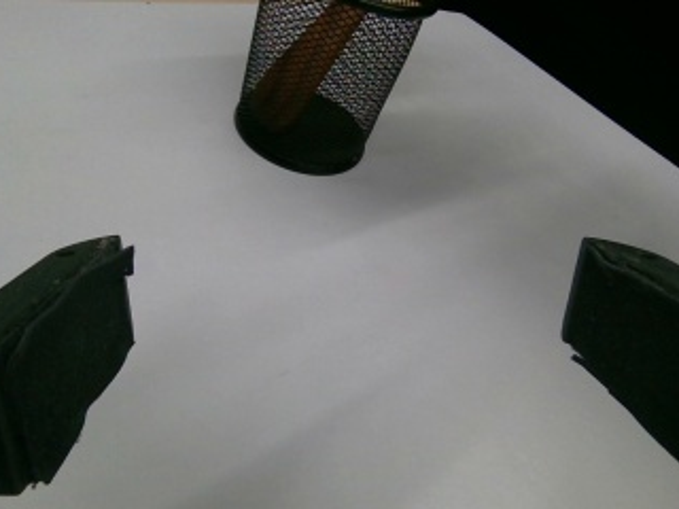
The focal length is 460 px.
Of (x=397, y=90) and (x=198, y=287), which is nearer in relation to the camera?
(x=198, y=287)

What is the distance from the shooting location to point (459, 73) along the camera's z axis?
43.6cm

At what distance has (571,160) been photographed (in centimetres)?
39.2

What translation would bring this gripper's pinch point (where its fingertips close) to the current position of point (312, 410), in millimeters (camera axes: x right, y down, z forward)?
(-15, 51, 57)

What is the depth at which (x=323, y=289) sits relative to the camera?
210 mm

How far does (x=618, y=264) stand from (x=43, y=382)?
0.308 ft

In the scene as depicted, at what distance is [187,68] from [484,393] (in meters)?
0.260

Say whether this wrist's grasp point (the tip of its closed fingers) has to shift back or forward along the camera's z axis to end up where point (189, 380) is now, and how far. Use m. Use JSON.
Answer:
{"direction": "forward", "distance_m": 0.048}

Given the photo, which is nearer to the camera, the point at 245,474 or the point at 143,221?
the point at 245,474

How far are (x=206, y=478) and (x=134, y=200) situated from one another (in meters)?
0.126

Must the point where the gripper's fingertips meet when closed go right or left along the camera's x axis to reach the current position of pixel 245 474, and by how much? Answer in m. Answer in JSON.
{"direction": "left", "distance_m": 0.036}

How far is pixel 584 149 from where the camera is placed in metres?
0.415

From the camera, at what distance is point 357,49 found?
212 mm

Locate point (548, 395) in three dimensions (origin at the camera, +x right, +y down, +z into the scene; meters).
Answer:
(0.096, 0.065, 0.215)

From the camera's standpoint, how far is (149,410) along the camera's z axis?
14.9cm

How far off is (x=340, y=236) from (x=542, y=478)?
0.449ft

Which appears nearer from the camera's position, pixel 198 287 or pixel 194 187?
pixel 198 287

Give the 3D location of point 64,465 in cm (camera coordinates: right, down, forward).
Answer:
(-8.2, 6.3, 13.1)

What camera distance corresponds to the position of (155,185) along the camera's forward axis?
0.216 m

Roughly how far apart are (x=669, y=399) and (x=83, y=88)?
0.928 ft

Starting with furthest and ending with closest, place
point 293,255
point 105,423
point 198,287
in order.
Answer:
point 293,255, point 198,287, point 105,423

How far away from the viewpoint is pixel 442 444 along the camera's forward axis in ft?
0.590

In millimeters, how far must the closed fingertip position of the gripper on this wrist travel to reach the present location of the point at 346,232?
130

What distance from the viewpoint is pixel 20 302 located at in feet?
0.209

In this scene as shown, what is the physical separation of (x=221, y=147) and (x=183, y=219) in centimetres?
6.2

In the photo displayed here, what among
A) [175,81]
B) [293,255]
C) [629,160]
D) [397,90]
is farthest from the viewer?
[629,160]

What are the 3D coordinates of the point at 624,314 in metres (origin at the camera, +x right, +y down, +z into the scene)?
(0.048, 0.010, 0.079)
